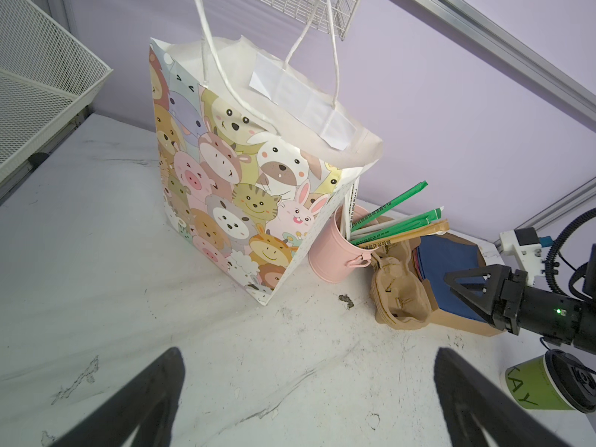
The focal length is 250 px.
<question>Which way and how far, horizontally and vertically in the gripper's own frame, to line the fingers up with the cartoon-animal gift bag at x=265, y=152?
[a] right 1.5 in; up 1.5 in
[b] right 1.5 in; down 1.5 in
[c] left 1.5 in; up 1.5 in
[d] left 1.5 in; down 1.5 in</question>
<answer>c</answer>
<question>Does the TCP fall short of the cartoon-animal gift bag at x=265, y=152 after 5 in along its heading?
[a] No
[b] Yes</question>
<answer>b</answer>
